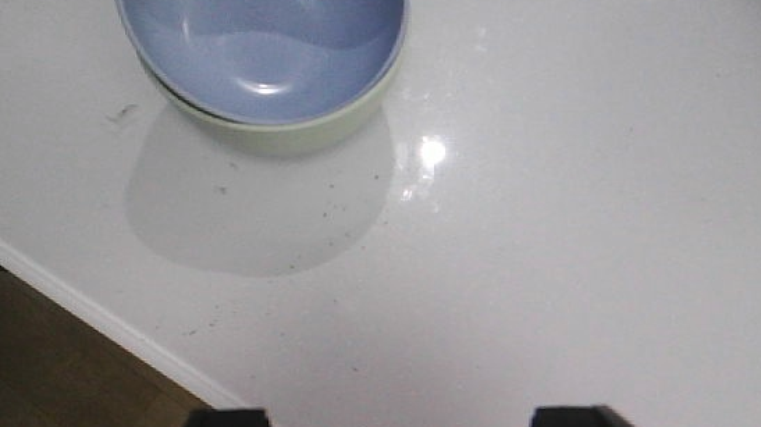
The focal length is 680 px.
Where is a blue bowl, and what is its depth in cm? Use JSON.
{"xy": [267, 41], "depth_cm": 38.3}
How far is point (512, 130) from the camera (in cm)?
38.4
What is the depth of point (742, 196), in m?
0.37
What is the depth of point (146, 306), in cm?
33.6
